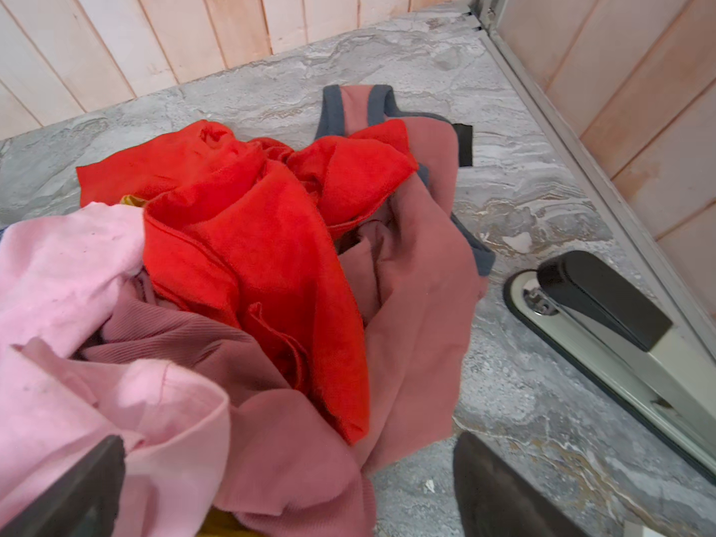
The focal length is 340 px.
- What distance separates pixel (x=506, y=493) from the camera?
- ~81 millimetres
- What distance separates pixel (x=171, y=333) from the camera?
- ~171 millimetres
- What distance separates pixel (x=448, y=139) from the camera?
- ~312 millimetres
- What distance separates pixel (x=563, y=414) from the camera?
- ~267 millimetres
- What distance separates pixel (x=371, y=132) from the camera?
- ~315 millimetres
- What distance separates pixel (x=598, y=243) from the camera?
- ~318 millimetres
